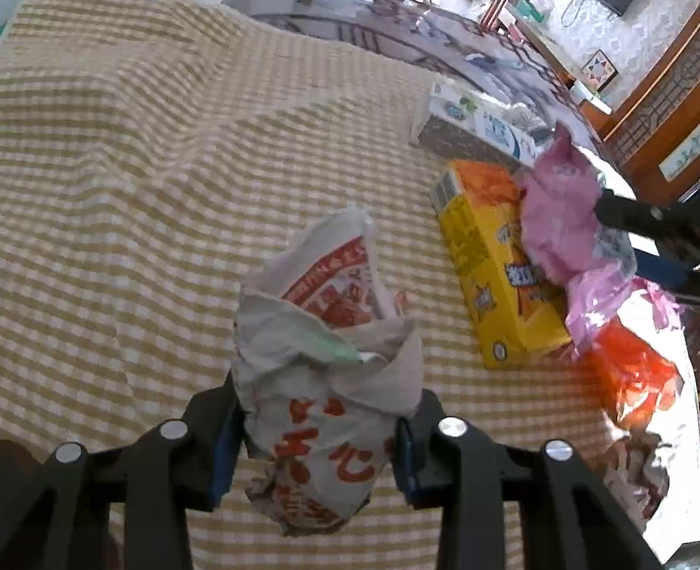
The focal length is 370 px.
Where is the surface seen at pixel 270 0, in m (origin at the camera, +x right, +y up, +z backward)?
(-0.090, 0.352, -0.346)

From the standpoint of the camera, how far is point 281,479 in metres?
0.086

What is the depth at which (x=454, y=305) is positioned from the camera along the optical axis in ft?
0.720

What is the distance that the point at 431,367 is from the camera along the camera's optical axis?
0.196m

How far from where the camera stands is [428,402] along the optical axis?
95mm

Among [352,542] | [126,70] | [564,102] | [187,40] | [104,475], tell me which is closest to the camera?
[104,475]

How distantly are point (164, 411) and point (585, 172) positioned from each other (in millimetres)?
269

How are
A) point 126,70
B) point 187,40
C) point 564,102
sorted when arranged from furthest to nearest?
point 564,102, point 187,40, point 126,70

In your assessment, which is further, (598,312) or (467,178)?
(467,178)

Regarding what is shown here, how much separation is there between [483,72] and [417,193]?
12.28 inches

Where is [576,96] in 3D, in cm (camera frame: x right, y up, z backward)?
(167.5, 131.4, -201.3)

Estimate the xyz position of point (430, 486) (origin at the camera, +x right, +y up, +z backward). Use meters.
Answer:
(0.018, -0.043, -0.069)

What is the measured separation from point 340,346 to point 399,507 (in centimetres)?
12.5

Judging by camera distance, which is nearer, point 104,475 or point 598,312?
point 104,475

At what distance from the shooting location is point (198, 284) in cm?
17.2

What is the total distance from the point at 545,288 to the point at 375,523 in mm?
163

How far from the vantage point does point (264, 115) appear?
0.765 ft

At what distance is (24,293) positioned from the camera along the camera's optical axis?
133mm

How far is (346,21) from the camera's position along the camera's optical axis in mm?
367

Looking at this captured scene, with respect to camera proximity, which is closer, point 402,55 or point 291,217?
point 291,217

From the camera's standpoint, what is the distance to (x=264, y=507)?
95mm

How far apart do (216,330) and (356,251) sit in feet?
0.337

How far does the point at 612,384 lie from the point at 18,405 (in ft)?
1.095
